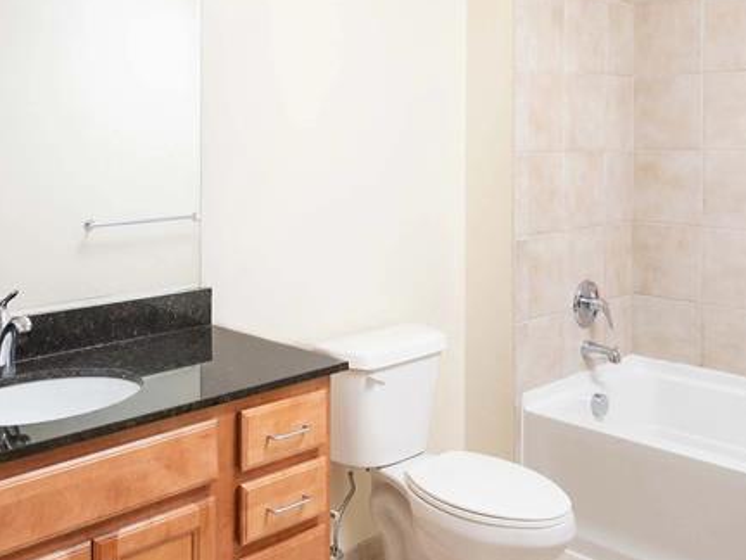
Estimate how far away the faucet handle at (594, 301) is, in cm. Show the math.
Opposite edges: (587, 279), (587, 329)
True span ≈ 18.6 cm
Apparent span = 329 - 279 = 50 px
Focal length ≈ 850 px
Distance = focal length * true span / apparent span = 850 * 18.6 / 50 = 316.2 cm
